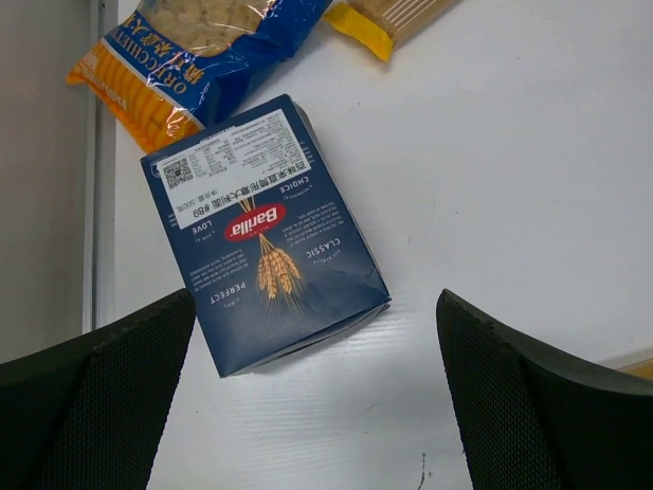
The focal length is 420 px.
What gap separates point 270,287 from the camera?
30.3 centimetres

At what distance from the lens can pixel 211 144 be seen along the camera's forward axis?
13.33 inches

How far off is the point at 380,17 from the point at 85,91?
1.136 ft

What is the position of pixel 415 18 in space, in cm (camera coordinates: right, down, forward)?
(8.9, -22.6, 41.3)

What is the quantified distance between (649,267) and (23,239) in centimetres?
58.4

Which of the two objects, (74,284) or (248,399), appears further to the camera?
(74,284)

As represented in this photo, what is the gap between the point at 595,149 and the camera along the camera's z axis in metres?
0.383

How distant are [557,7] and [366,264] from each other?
0.354 m

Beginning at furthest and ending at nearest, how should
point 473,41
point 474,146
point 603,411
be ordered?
point 473,41
point 474,146
point 603,411

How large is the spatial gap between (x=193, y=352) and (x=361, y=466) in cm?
17.5

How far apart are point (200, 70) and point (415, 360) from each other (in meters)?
0.327

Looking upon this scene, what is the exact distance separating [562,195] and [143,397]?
1.258ft

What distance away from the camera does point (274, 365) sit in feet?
1.194

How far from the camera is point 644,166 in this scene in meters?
0.374

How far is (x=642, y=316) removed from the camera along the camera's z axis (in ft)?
1.121

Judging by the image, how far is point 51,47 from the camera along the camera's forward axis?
46.6 cm

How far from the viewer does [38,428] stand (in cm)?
7.3

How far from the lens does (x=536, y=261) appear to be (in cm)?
36.3

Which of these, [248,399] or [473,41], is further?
[473,41]

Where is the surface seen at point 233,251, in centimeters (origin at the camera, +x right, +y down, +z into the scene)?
(-7.0, 0.5, 31.2)

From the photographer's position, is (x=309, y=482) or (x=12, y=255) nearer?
(x=309, y=482)

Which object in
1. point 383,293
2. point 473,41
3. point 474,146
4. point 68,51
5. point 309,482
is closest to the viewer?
point 383,293

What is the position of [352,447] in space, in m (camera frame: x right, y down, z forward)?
(0.022, 0.167, 0.340)
